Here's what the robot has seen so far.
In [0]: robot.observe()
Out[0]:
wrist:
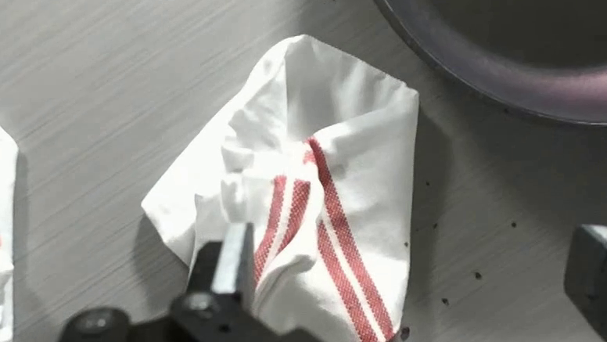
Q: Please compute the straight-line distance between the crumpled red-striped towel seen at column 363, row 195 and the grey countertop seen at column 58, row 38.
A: ~22.2 centimetres
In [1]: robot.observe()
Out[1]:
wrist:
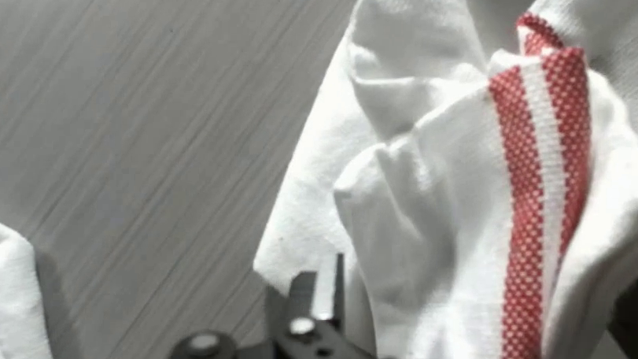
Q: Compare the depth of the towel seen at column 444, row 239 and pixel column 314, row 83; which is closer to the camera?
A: The towel seen at column 444, row 239
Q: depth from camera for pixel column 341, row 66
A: ~19.9 centimetres
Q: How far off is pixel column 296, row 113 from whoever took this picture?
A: ~21.3 centimetres
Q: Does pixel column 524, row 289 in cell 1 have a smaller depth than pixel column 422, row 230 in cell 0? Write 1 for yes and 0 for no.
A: 1
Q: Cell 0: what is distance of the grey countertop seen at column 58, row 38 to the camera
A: ~37.5 centimetres
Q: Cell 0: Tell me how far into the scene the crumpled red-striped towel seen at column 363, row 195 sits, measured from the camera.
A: ~35.6 centimetres
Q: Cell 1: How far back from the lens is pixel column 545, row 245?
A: ~11.7 centimetres
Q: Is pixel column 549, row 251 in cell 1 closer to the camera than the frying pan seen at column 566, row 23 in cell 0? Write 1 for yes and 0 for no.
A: 1
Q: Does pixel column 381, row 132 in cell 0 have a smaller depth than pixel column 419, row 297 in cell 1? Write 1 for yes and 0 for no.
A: 0
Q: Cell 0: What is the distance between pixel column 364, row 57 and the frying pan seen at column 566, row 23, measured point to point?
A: ~12.9 centimetres
